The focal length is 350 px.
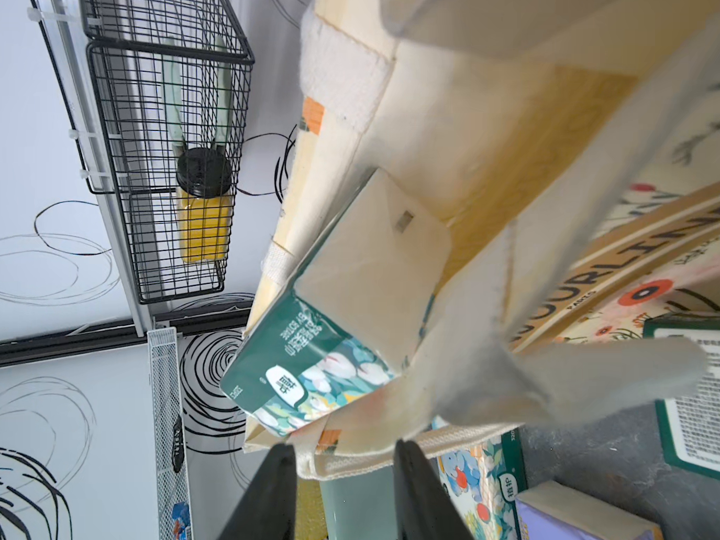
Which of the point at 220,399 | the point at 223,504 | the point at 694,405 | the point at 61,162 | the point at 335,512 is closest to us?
the point at 694,405

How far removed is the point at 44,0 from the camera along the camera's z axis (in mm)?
255

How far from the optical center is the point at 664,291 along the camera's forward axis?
251 mm

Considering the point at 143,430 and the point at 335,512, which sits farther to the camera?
the point at 143,430

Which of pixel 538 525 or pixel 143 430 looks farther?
pixel 143 430

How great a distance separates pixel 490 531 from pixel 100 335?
75.4 centimetres

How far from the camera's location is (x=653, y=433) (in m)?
0.303

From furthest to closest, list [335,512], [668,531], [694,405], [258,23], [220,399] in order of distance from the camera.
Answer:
[220,399]
[335,512]
[258,23]
[668,531]
[694,405]

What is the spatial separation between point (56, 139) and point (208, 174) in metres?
0.257

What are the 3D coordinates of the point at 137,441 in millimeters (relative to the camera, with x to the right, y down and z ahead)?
(-423, 302, 656)

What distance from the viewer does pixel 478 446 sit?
39.5cm

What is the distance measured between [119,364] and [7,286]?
0.242 meters

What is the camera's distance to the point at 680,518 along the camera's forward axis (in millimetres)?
294

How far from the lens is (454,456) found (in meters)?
0.428

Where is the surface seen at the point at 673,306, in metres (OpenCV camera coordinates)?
(0.221, 0.024, 0.261)

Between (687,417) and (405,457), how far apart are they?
0.795ft

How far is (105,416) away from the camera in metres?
0.656

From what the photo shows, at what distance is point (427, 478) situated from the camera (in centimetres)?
8.0

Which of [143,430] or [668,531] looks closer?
[668,531]

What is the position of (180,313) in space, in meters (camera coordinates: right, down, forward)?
(-0.410, 0.092, 0.785)

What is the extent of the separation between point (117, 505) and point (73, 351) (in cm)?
28.6

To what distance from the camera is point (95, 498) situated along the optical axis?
0.596 metres

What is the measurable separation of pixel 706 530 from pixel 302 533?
45.8cm
